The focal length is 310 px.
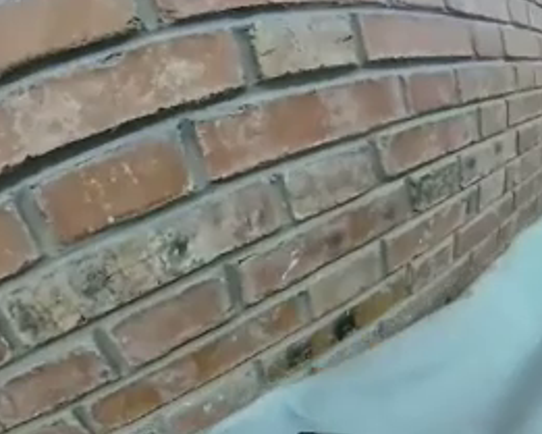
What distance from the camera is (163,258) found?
226 mm

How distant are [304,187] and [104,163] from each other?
16.7 cm

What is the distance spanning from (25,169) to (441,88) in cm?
43.5

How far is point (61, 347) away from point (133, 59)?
0.215 metres

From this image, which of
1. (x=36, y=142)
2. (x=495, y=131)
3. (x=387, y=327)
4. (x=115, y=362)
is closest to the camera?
(x=36, y=142)

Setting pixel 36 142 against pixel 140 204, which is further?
pixel 140 204

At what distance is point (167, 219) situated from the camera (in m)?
0.223

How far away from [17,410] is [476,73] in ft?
2.180

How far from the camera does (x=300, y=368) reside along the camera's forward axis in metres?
0.339

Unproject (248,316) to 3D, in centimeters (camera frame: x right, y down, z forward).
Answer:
(-2.0, 9.3, 28.1)

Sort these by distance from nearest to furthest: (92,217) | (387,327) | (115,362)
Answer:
(92,217), (115,362), (387,327)

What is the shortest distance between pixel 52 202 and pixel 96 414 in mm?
190

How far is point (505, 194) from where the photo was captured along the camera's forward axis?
0.554 m

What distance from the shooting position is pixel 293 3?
0.247 meters

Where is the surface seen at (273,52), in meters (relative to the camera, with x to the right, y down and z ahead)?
(0.004, -0.130, 0.245)

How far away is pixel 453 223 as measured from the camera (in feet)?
1.487

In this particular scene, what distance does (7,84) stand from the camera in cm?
15.0

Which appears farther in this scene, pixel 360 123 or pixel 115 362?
pixel 360 123

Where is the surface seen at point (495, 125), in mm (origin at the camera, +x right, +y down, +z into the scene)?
(362, -159, 475)

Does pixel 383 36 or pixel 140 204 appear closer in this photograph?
pixel 140 204

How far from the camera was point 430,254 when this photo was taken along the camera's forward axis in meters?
0.434

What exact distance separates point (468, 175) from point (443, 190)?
7.4 cm

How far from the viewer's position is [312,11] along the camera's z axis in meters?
0.258
